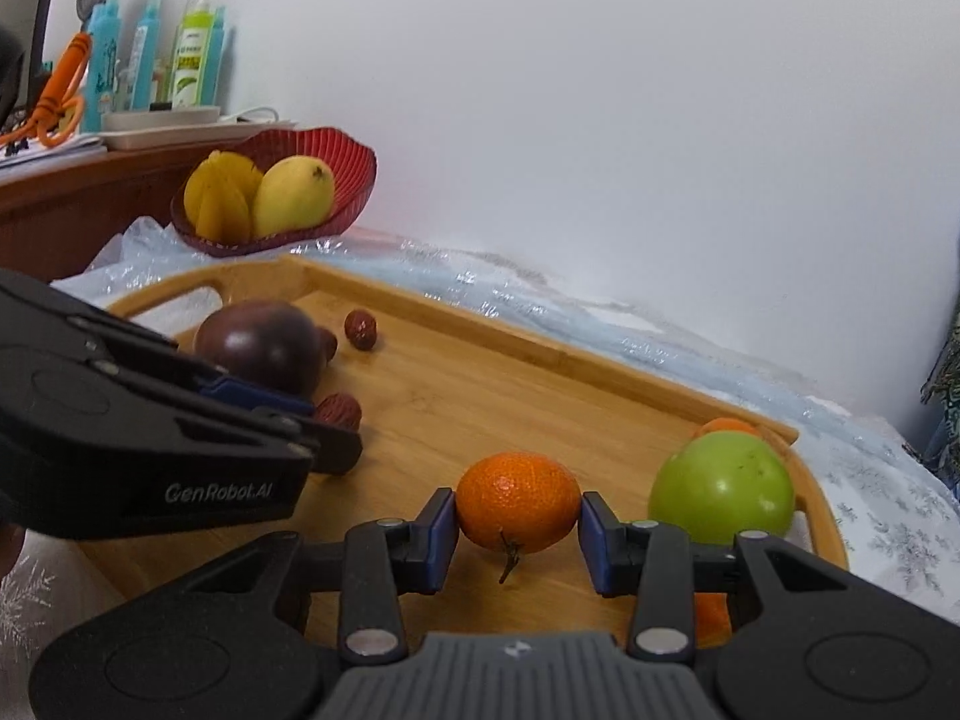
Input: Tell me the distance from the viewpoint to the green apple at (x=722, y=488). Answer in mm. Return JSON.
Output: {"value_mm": 163}
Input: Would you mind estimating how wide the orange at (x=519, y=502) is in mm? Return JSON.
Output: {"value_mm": 34}
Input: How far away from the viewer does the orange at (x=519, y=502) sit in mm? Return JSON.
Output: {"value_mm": 129}
